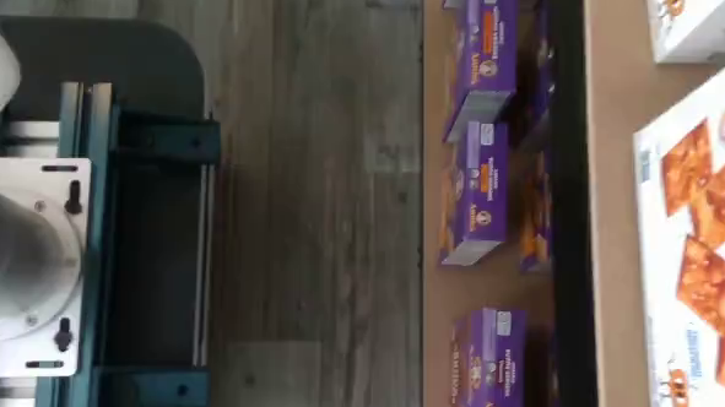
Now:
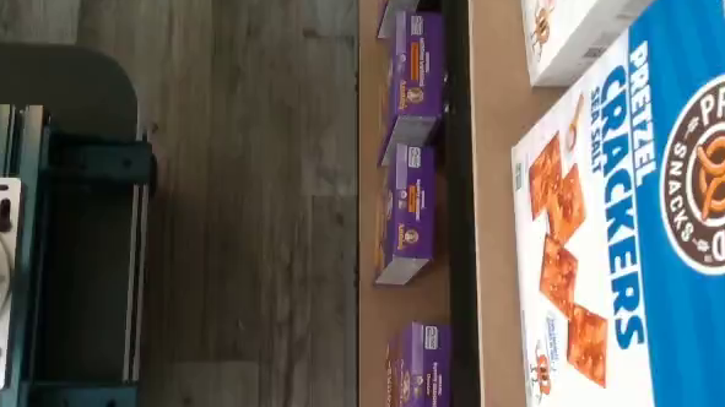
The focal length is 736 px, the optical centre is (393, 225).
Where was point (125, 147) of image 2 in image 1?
[194, 127]
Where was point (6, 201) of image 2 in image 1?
[76, 182]
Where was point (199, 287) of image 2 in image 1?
[261, 265]
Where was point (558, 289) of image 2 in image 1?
[705, 299]
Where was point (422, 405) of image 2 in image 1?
[494, 392]
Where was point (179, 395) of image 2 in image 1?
[242, 374]
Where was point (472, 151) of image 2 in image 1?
[588, 137]
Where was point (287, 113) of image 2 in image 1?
[349, 87]
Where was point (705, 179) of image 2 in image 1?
out of view
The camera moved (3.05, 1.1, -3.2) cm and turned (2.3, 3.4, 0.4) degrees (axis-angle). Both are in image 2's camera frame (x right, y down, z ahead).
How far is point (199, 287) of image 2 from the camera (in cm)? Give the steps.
Match in image 1: (261, 265)
Lens distortion: small
Without the rotation = (261, 265) rotated by (-2.3, -3.4, -0.4) degrees = (215, 297)
Shift in x = 215 - 199 = 16 px
Pixels from centre = 215 - 393 = -178 px
Depth = (focal length * move right - pixels from centre * move ahead) / shift = (736 * 3.05 - (-178) * (-3.2)) / 16 = (2244.8 - 569.6) / 16 = 1675.2 / 16 = 104.7 cm
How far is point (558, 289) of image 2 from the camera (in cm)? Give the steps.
Match in image 1: (705, 299)
Lens distortion: small
Without the rotation = (705, 299) rotated by (-2.3, -3.4, -0.4) degrees = (657, 325)
Shift in x = 657 - 558 = 99 px
Pixels from centre = 657 - 393 = 264 px
Depth = (focal length * move right - pixels from centre * move ahead) / shift = (736 * 3.05 - 264 * (-3.2)) / 99 = (2244.8 - (-844.8)) / 99 = 3089.6 / 99 = 31.2 cm
